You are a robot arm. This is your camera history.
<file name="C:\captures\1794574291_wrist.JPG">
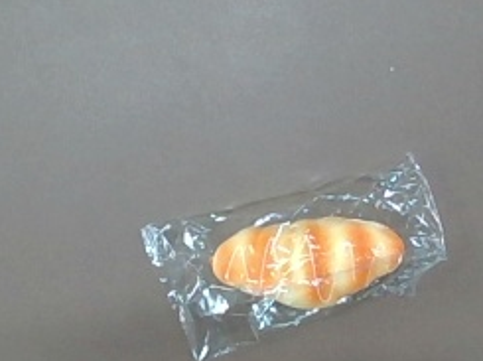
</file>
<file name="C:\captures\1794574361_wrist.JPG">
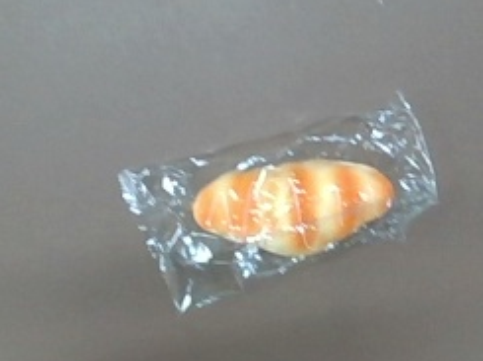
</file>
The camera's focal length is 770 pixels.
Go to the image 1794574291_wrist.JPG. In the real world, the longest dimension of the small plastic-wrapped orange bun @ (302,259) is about 131 mm.
